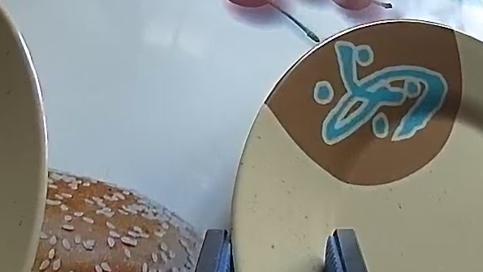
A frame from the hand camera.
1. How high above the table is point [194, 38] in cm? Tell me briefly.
Its height is 0.0 centimetres.
